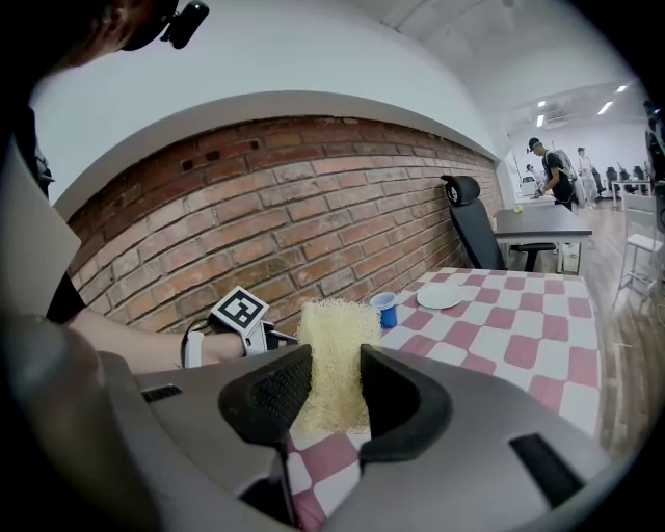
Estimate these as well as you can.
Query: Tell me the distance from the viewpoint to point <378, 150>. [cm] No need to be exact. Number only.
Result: 54
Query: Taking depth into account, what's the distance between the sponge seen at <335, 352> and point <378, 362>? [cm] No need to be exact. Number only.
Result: 3
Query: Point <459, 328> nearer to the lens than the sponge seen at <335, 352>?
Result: No
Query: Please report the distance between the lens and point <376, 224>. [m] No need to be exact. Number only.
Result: 0.54
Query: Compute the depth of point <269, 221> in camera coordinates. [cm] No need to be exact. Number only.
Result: 39
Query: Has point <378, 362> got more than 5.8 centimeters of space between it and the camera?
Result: Yes
